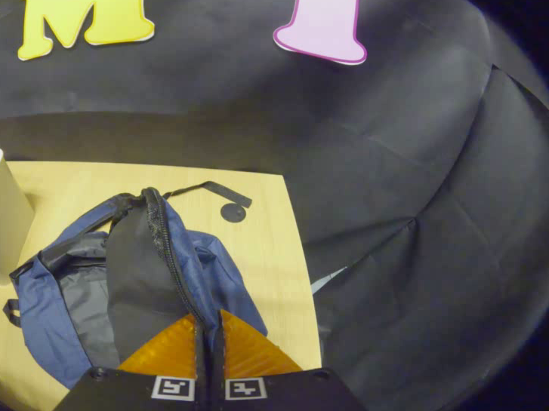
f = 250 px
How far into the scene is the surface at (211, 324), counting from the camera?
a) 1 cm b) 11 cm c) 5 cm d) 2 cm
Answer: b) 11 cm
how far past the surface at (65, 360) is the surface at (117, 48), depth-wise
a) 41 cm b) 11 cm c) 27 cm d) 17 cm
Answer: b) 11 cm
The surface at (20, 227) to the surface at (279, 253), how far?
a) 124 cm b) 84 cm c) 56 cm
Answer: c) 56 cm
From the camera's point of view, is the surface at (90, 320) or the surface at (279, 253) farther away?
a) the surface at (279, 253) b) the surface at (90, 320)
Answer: a) the surface at (279, 253)
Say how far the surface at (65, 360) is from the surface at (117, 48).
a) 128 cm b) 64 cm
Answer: b) 64 cm
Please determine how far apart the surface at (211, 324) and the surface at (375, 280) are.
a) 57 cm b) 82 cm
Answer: b) 82 cm
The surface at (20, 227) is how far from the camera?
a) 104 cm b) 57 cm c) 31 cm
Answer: c) 31 cm
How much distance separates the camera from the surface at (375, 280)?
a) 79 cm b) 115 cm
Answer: a) 79 cm
